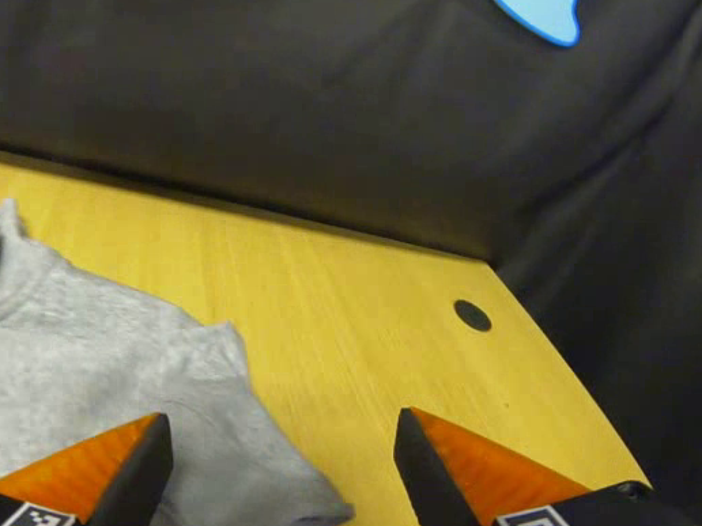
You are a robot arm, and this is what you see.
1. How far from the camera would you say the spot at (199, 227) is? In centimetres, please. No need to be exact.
Approximately 34 cm.
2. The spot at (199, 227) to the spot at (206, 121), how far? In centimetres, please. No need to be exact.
roughly 10 cm
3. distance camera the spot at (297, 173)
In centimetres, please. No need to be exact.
The spot at (297, 173) sits about 35 cm away.
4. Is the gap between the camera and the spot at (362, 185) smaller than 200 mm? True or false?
false
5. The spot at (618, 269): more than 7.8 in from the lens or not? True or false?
true
